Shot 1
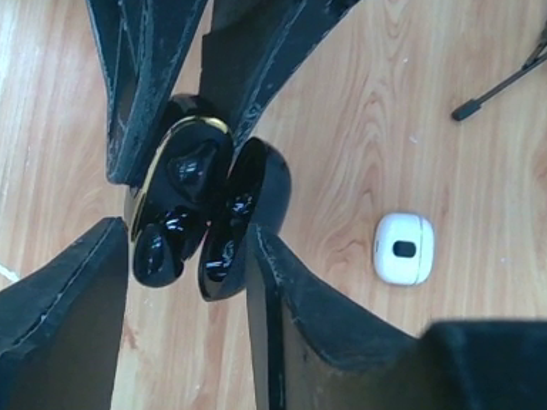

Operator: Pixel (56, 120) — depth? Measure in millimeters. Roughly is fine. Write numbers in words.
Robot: four hundred thirteen millimetres
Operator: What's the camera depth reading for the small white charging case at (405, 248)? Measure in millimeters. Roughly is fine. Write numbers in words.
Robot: four hundred seventy-five millimetres
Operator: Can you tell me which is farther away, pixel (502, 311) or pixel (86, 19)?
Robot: pixel (502, 311)
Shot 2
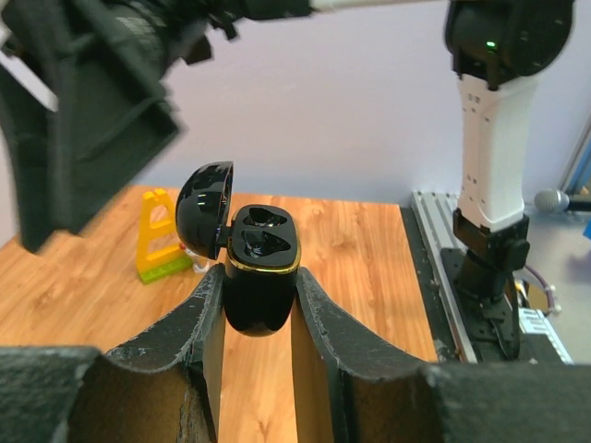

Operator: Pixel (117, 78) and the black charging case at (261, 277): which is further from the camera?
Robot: pixel (117, 78)
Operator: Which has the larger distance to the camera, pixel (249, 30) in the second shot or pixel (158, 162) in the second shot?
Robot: pixel (158, 162) in the second shot
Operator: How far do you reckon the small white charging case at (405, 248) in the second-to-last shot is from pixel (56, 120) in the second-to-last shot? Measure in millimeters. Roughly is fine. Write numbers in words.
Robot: two hundred seventy-three millimetres
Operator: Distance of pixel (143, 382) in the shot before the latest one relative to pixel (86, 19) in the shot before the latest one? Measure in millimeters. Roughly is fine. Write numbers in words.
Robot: two hundred sixty-two millimetres
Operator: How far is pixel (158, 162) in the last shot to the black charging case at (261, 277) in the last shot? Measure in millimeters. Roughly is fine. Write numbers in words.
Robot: eight hundred fifty millimetres
